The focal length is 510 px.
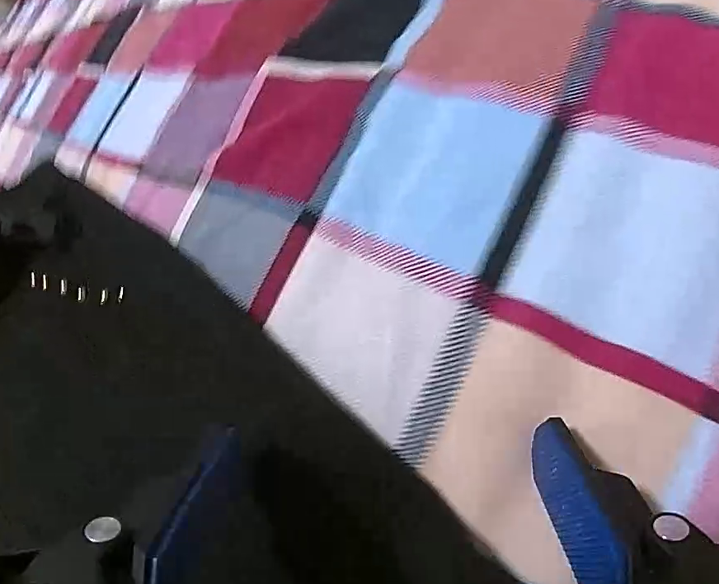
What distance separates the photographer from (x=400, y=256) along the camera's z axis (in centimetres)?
14.9

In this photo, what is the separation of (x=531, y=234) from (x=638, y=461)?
6.6 centimetres

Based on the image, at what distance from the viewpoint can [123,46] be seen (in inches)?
12.89

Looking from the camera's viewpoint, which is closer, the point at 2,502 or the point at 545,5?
the point at 545,5

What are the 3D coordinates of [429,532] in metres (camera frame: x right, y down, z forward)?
(0.017, 0.058, 0.112)

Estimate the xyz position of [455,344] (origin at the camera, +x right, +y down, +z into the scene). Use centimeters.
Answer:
(2.5, 1.4, 13.3)

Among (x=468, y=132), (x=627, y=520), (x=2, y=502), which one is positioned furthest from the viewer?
(x=2, y=502)

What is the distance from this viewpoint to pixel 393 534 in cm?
11.3

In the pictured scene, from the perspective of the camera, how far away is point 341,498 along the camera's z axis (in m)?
0.121

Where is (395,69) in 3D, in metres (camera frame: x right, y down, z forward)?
(0.012, -0.082, 0.174)

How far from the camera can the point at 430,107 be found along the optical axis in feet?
0.528

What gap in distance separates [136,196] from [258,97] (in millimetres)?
84

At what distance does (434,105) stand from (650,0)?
0.088 metres

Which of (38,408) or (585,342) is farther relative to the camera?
(38,408)

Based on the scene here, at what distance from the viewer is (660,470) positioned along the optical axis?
0.097m

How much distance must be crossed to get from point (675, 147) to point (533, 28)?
0.222 feet

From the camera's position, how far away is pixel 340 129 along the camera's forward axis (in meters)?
0.178

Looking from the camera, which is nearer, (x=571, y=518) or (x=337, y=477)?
(x=571, y=518)

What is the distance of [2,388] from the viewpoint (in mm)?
214

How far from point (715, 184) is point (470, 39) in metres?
0.099

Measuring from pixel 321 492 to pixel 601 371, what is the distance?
0.251 feet

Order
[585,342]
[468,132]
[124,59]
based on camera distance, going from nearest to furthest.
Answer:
[585,342] < [468,132] < [124,59]

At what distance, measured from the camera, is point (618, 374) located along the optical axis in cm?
10.9
